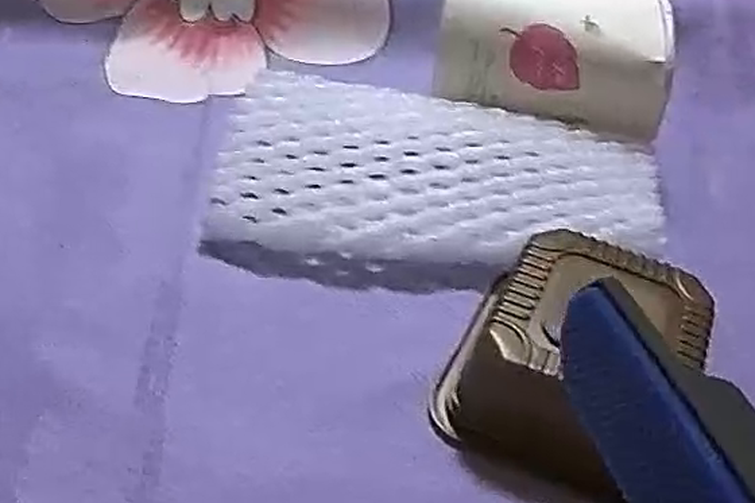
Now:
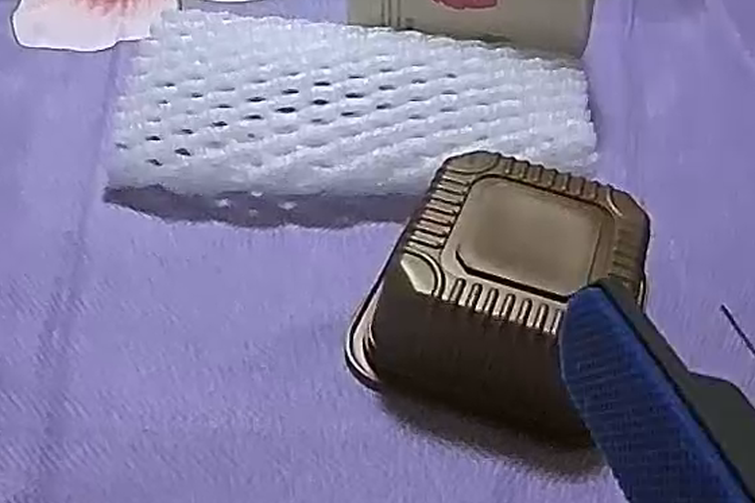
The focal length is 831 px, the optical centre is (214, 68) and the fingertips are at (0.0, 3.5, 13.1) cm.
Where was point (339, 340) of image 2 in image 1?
[422, 399]
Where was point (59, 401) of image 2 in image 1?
[157, 442]
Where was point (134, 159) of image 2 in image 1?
[230, 215]
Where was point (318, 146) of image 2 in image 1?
[408, 214]
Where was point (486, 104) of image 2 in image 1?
[565, 183]
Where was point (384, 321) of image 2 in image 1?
[470, 385]
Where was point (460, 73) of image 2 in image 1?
[541, 152]
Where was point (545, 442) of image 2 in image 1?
out of view
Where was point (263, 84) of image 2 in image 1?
[356, 150]
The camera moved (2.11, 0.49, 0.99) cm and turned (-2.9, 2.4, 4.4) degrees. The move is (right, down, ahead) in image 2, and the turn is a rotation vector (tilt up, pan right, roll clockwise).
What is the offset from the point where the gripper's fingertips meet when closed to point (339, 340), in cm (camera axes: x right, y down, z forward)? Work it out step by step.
Same point in image 1: (422, 399)
Lens distortion: too large to triangulate
Depth ≈ 19.5 cm
Right of the camera ≈ 3.1 cm
Down from the camera ≈ 6.7 cm
Offset = (right, down, depth) - fingertips = (3.1, 6.7, 19.5) - (0.0, 3.5, 13.1) = (3.1, 3.2, 6.4) cm
Is that point where the fingertips would close? no
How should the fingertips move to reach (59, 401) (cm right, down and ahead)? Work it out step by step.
Same point in image 1: (157, 442)
Lens distortion: too large to triangulate
Depth ≈ 18.2 cm
Right of the camera ≈ -3.6 cm
Down from the camera ≈ 7.8 cm
Offset = (right, down, depth) - fingertips = (-3.6, 7.8, 18.2) - (0.0, 3.5, 13.1) = (-3.6, 4.3, 5.1) cm
Is that point where the fingertips would close? no
